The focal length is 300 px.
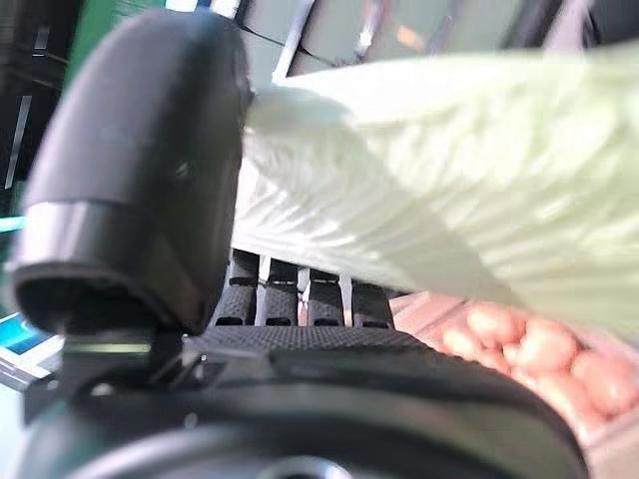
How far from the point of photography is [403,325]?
28.75 inches

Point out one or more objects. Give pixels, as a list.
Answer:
- cabbage (448, 180)
